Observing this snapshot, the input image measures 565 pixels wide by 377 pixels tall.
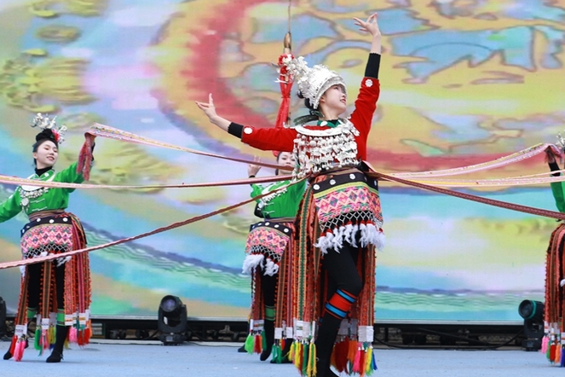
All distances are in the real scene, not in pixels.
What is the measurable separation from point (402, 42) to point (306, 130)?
5.13 m

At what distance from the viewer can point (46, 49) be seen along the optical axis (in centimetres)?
1026

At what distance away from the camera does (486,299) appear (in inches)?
368

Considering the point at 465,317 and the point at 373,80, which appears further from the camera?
the point at 465,317

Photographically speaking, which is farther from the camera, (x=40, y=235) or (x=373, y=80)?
(x=40, y=235)

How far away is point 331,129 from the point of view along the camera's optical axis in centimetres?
479

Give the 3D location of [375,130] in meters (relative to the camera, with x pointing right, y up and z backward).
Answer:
(0.83, 0.51, -9.61)

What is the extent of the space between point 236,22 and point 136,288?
8.56 feet

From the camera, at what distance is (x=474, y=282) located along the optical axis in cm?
937

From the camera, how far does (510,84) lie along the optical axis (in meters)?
9.52

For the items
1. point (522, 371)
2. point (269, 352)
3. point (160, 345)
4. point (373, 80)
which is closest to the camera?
point (373, 80)

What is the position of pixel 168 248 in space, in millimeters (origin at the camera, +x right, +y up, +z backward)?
(-1042, -549, -9905)

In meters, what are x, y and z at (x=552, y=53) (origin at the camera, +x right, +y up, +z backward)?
(2.40, 1.20, -9.53)

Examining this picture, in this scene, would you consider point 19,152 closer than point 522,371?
No

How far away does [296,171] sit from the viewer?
4943 millimetres

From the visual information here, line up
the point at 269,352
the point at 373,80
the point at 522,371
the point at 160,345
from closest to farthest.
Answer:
the point at 373,80 → the point at 522,371 → the point at 269,352 → the point at 160,345

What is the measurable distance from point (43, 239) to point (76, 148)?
12.2ft

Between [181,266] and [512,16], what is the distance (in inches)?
147

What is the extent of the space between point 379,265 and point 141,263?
220 cm

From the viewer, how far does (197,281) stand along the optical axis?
9.81 m

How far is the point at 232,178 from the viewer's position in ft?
32.0

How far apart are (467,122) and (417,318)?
1.78 m

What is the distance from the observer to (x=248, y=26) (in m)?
9.98
